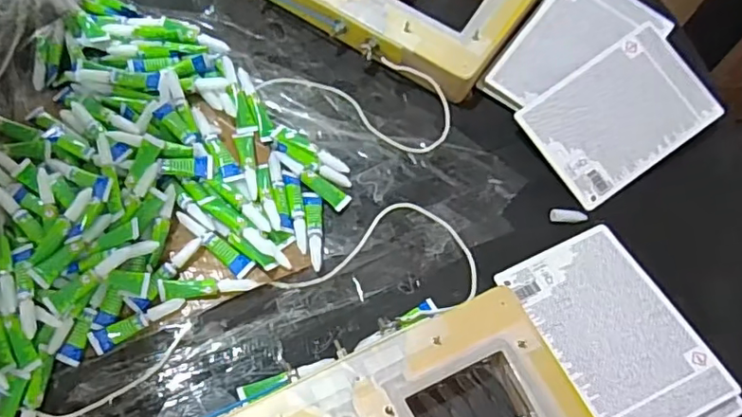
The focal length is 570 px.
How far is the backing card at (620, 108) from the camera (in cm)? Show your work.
Edge pixels: (550, 165), (687, 64)
Actual span ≈ 16.3 cm
Span in the image = √((687 − 550)² + (165 − 64)²) = 170 px
Depth = focal length × actual span / span in the image = 570 × 16.3 / 170 = 54.7 cm
